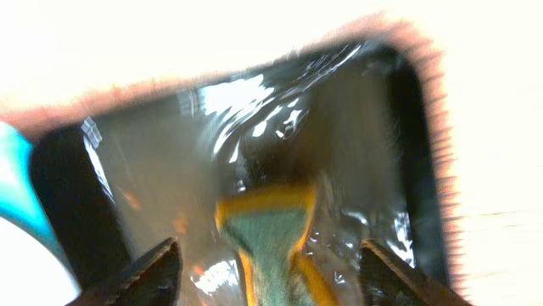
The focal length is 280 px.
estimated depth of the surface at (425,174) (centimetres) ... 16
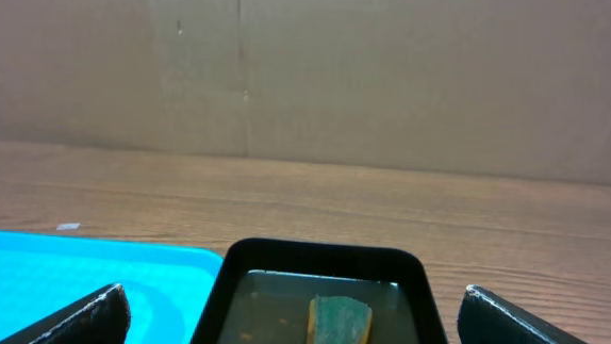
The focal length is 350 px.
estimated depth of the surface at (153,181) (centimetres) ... 55
